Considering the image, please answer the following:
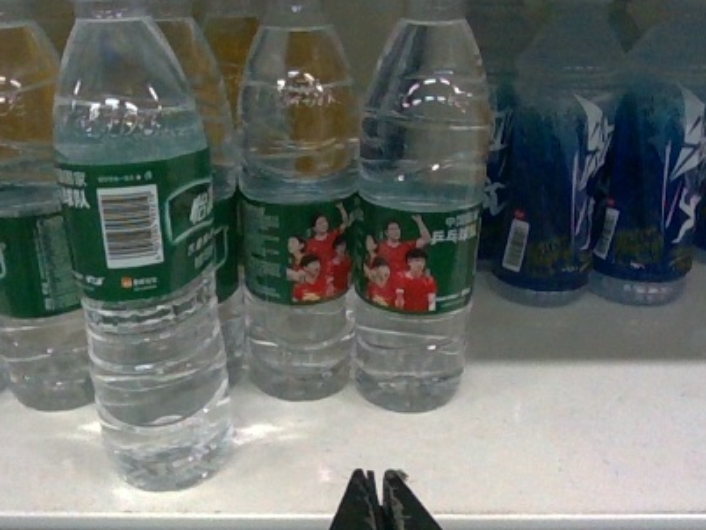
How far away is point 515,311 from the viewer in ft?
1.643

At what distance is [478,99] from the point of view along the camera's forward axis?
33.1 cm

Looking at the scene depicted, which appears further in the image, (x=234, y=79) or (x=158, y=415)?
(x=234, y=79)

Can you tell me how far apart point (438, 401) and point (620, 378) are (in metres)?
0.119

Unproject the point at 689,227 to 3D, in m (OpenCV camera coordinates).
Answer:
(0.226, -0.024, 0.493)

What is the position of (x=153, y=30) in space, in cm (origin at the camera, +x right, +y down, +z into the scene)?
(-7.4, -8.6, 26.5)

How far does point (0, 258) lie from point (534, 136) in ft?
1.081

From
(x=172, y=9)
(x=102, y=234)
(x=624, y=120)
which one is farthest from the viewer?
(x=624, y=120)

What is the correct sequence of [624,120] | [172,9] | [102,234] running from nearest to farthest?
[102,234], [172,9], [624,120]

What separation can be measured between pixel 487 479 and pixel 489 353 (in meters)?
0.125

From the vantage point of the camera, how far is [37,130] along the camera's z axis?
0.316 metres

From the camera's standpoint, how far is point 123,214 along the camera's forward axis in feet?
0.838

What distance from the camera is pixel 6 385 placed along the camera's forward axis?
38.5cm

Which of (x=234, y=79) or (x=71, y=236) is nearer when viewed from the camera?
(x=71, y=236)

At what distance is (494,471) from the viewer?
0.337 metres

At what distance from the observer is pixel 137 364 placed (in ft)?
0.929

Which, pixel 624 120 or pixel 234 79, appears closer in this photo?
pixel 234 79

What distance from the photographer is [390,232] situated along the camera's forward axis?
0.340m

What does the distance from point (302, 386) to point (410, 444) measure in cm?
6.9

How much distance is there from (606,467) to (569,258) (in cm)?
18.4

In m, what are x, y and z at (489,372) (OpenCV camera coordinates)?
(0.081, 0.066, 0.421)

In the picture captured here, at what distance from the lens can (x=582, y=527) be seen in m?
0.311

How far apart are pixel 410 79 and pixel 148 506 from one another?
0.226 metres
